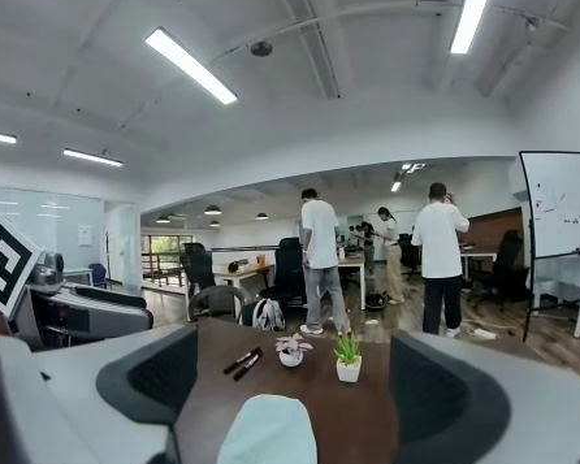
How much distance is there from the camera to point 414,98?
7.664ft

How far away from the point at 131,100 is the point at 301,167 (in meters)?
3.220

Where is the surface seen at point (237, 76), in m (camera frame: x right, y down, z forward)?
(-0.787, -2.328, 2.426)

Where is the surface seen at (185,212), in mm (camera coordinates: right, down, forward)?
(-2885, -544, 5020)

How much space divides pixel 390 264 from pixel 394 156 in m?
1.640

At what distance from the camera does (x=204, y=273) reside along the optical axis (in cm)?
224.7

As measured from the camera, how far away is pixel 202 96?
2764 mm

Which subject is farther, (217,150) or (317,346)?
(217,150)

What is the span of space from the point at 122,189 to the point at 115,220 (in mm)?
1013

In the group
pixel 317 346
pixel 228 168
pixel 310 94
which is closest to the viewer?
pixel 317 346

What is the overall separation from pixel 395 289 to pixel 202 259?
2.852 metres

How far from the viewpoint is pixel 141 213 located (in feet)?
14.725

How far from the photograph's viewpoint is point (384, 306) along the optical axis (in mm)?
2694

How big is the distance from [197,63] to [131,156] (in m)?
4.266

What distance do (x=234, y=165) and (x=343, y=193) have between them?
3476mm

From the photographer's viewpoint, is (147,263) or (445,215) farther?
(147,263)

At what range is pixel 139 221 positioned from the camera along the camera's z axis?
4428 millimetres

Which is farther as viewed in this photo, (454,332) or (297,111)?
(297,111)

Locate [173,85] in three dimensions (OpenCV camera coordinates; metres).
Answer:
(-1.840, -2.329, 2.412)

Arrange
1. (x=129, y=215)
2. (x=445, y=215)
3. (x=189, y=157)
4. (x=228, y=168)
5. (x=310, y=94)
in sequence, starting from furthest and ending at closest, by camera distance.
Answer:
(x=129, y=215), (x=189, y=157), (x=228, y=168), (x=310, y=94), (x=445, y=215)

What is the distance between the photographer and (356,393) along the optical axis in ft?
1.104

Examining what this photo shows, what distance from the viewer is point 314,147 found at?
9.532 feet

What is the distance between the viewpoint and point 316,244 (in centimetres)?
204.2
